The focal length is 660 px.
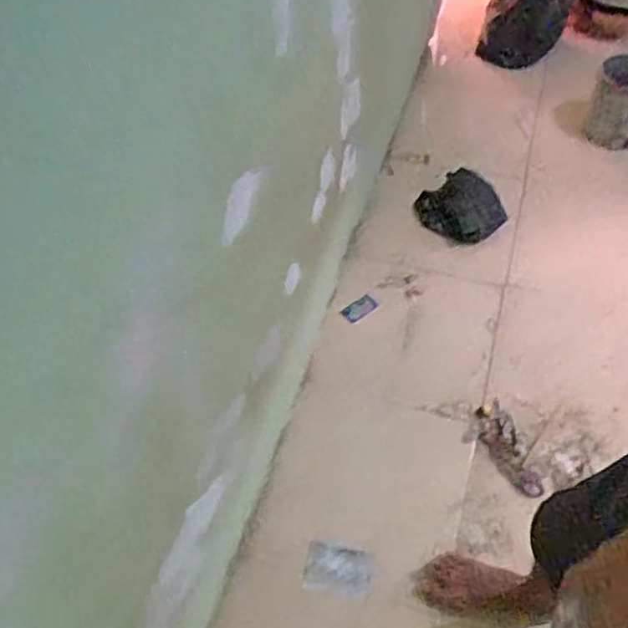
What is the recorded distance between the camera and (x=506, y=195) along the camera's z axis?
191.0 cm

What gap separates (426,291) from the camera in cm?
166.0

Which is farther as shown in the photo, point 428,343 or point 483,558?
point 428,343

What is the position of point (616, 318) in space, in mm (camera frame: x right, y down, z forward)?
(783, 11, 1708)

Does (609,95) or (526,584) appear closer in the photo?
(526,584)

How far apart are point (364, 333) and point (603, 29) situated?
1.444 meters

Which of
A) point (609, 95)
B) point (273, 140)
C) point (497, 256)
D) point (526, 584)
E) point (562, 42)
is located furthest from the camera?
point (562, 42)

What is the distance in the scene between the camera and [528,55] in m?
2.438

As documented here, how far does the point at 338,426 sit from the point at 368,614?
37.2 cm

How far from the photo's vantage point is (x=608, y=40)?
86.11 inches

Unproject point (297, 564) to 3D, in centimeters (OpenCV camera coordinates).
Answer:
(-3.1, 46.9, 120.9)

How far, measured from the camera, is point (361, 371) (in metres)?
1.482

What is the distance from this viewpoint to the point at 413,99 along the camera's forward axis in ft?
6.676

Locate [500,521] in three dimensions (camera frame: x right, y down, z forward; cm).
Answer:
(35.4, 39.3, 123.5)

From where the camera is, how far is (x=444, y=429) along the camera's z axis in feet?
4.551

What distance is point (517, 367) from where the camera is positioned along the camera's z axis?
152.1 centimetres

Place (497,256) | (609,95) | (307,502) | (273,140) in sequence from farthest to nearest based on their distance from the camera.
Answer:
(609,95) > (497,256) > (273,140) > (307,502)

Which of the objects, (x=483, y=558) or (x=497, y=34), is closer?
(x=483, y=558)

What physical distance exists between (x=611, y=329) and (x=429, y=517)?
74.8 centimetres

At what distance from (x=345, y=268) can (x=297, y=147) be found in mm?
334

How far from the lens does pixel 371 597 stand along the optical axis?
3.879ft

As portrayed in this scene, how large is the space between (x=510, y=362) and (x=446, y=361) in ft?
0.507

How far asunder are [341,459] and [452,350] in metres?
0.402
